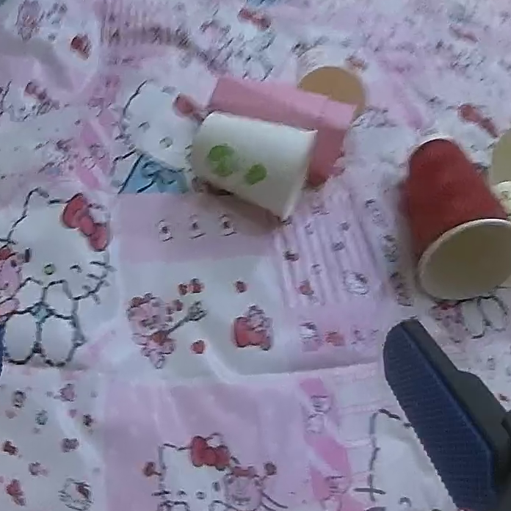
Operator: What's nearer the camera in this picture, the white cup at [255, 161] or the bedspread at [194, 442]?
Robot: The bedspread
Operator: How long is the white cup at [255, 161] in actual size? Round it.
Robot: 0.09m
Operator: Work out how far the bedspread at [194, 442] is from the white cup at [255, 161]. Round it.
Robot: 0.19m
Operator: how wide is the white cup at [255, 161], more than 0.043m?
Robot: Yep
